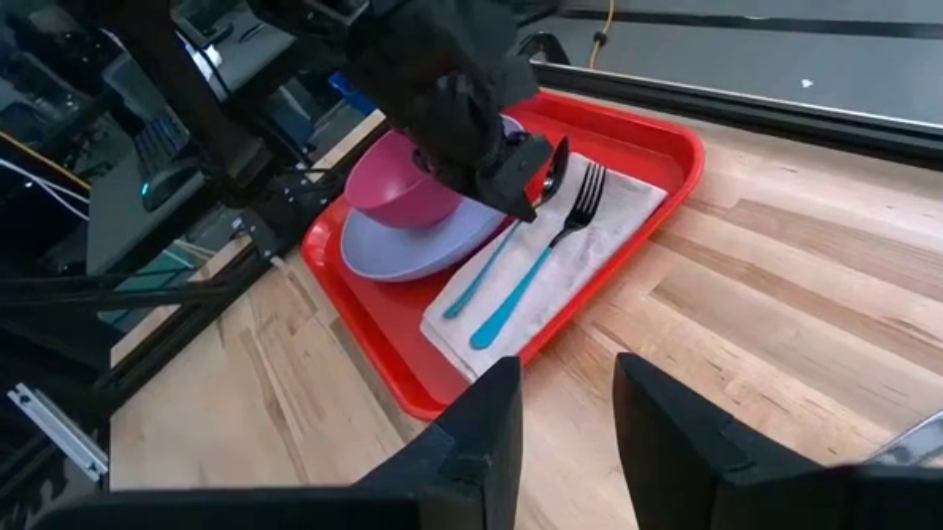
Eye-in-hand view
in-plane offset from the gripper axis to the knife: Right: 21.5 cm and down: 11.2 cm.
jaw tip to the teal-handled fork at column 593, row 183 distance: 40.1 cm.
TCP to the knife along tool axis: 13.3 cm.
distance, fingertips to the teal handle at column 487, row 332: 34.0 cm.
distance, fingertips to the white napkin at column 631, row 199: 37.8 cm.
